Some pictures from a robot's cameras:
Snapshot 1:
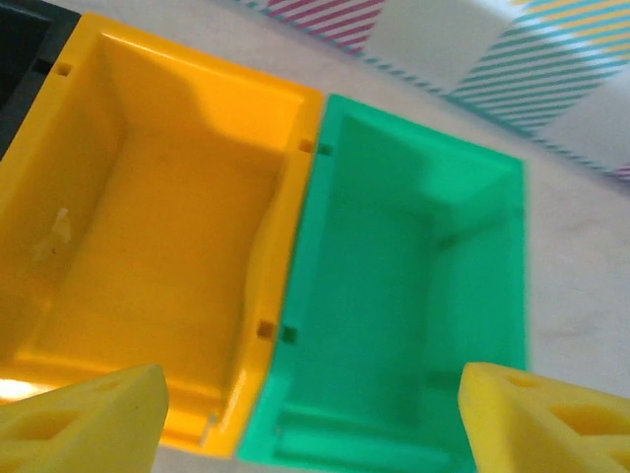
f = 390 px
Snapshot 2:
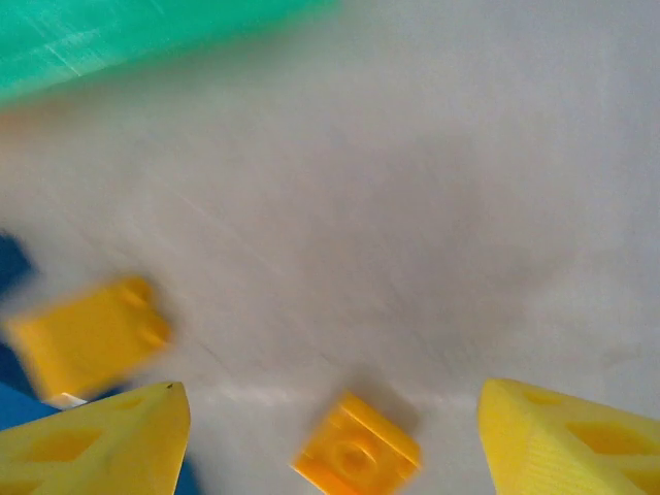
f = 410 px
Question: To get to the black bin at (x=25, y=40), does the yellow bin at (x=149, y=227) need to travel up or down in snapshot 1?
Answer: up

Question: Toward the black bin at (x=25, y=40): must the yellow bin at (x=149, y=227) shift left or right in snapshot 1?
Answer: left

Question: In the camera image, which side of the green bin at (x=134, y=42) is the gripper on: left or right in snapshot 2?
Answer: right

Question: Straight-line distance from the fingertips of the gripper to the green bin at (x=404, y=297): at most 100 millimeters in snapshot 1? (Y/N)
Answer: N

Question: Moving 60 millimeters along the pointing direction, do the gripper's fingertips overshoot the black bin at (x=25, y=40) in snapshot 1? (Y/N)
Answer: N

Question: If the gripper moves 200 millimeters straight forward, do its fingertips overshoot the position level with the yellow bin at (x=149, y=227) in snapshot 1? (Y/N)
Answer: Y

